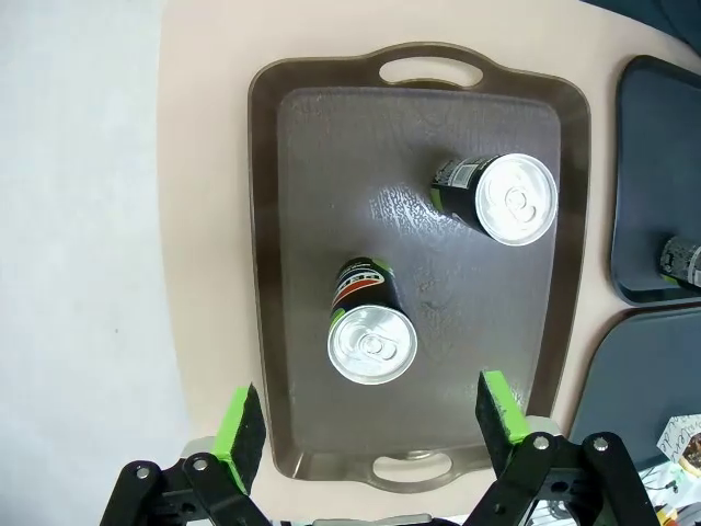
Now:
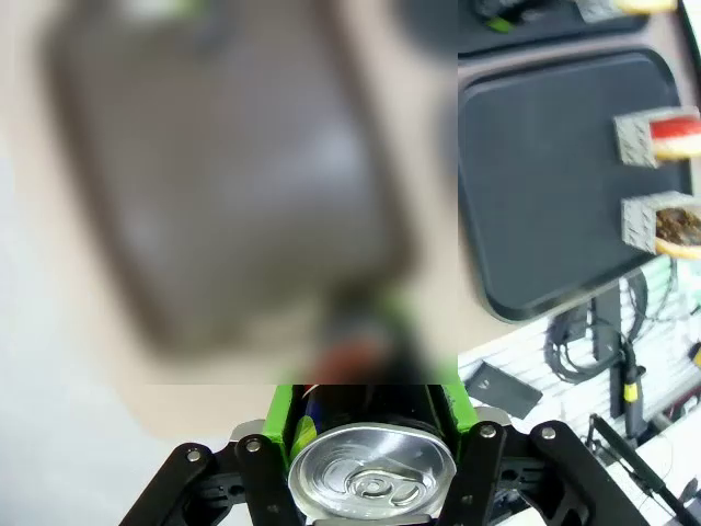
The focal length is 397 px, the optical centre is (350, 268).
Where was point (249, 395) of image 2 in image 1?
[340, 502]
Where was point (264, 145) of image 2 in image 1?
[468, 325]
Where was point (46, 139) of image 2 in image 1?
[227, 207]
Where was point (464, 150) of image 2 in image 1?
[599, 369]
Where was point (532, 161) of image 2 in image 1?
[634, 384]
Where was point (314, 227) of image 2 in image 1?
[472, 401]
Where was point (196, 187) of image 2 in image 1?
hidden
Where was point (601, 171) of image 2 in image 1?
[669, 396]
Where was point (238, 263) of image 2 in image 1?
[395, 411]
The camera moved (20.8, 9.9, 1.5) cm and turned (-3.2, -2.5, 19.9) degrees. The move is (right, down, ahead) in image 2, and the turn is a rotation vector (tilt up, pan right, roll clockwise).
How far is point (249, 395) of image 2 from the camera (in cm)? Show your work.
In image 1: (340, 502)
Lens distortion: too large to triangulate
Estimated depth ≈ 41.1 cm
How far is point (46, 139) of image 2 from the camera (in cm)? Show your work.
In image 1: (227, 207)
Lens distortion: too large to triangulate
Estimated depth ≈ 30.6 cm
